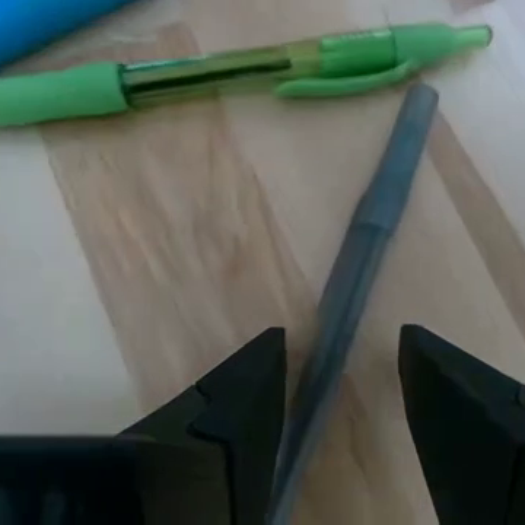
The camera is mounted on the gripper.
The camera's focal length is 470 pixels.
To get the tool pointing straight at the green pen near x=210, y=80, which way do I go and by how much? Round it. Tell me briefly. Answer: About 3 cm to the left and 6 cm up.
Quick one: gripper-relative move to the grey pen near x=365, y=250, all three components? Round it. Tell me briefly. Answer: Should be 1 cm to the right, 2 cm up and 2 cm forward.
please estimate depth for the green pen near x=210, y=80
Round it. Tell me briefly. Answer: Approximately 12 cm.
